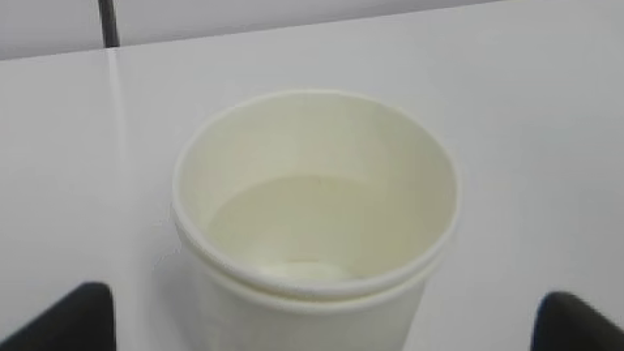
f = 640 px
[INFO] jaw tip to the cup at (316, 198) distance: 79 millimeters.
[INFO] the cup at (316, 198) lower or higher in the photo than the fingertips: Higher.
